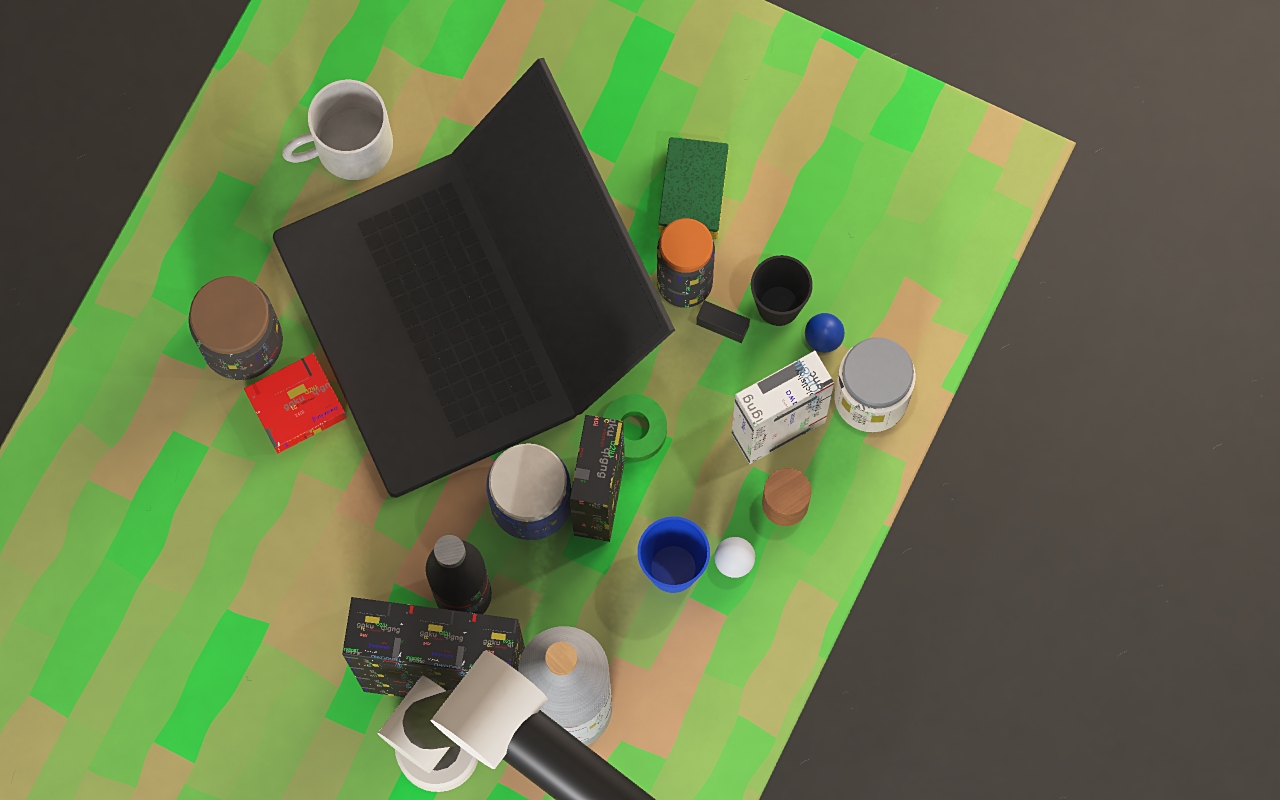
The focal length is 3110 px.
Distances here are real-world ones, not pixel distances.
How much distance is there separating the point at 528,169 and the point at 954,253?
47.3 centimetres

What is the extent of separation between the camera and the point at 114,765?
10.619ft

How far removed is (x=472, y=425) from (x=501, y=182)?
10.32 inches

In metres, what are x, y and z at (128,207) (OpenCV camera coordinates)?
(-0.688, -0.259, 4.189)

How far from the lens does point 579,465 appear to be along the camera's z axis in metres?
3.133

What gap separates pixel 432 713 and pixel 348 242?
0.785 m

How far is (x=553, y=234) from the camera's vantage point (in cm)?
328.0

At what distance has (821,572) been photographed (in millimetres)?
3284

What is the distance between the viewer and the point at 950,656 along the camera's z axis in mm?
4031

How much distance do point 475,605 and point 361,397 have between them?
0.274m

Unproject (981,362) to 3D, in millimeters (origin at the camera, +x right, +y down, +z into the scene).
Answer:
(453, -50, 4129)

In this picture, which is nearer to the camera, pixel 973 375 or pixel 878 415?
pixel 878 415

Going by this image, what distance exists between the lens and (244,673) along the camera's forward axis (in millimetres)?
3260

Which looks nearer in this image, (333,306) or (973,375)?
(333,306)

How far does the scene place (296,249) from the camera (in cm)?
336.3

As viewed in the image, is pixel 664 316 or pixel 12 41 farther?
pixel 12 41

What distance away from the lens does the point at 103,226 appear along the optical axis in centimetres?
418.2
